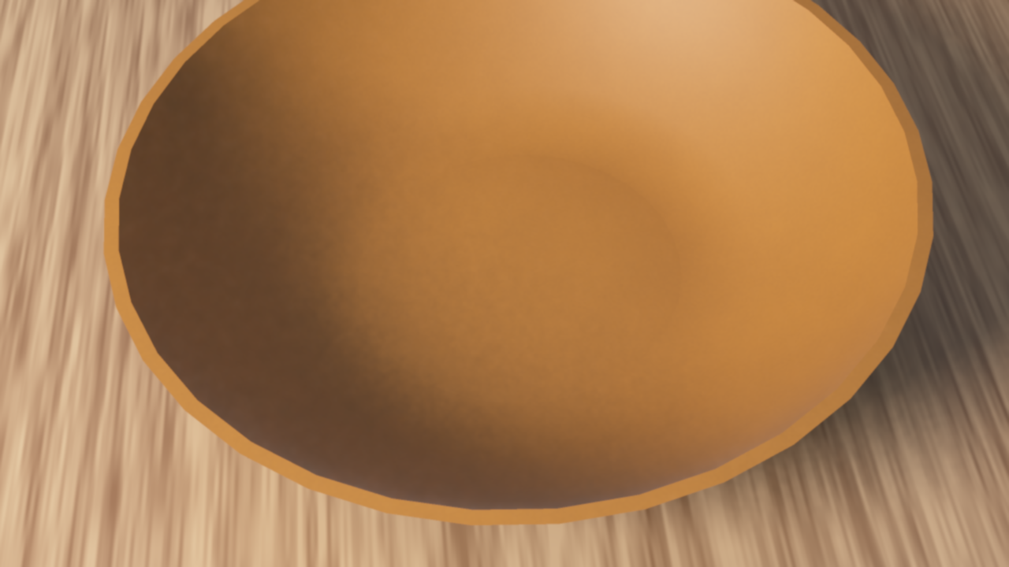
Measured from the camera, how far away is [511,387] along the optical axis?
0.295 m

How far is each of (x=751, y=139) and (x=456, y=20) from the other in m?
0.080

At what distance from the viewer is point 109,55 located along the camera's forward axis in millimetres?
374

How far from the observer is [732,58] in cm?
33.1

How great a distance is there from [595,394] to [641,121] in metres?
0.080

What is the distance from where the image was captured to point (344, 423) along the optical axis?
28.2 cm

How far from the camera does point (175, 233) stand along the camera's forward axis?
29.8 cm

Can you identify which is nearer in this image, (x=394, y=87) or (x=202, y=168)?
(x=202, y=168)

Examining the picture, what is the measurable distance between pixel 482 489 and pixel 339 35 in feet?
0.427

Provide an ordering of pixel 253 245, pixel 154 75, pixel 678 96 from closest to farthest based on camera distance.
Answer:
pixel 253 245, pixel 678 96, pixel 154 75

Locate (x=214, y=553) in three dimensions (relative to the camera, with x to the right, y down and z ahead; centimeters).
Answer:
(-5.8, 5.4, 27.7)

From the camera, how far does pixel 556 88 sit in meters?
0.346

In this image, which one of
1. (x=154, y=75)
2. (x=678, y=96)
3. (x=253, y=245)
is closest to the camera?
(x=253, y=245)

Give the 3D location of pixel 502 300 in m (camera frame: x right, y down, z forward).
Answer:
(0.000, 0.004, 0.310)

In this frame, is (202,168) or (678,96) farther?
(678,96)

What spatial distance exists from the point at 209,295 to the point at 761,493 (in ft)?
0.403

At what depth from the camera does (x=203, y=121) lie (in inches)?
12.43

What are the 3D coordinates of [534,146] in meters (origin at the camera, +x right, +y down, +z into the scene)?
(0.007, -0.034, 0.341)

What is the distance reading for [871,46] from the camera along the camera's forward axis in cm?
36.6

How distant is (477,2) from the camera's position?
0.346 metres

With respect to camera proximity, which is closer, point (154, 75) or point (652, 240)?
point (652, 240)

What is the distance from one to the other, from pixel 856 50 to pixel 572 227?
0.075m

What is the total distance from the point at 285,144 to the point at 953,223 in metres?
0.159
